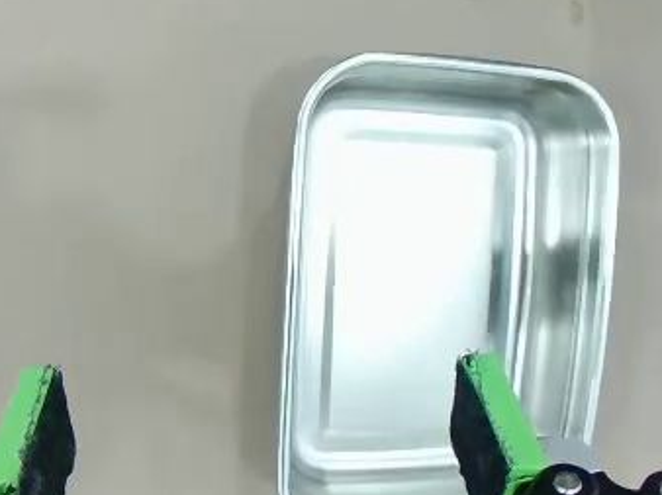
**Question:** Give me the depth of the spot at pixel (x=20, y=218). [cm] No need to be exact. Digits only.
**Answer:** 28

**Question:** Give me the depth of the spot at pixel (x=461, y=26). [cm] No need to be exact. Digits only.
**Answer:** 30

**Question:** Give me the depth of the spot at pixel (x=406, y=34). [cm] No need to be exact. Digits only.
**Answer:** 30

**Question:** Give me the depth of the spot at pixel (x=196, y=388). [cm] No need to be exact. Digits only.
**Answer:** 30

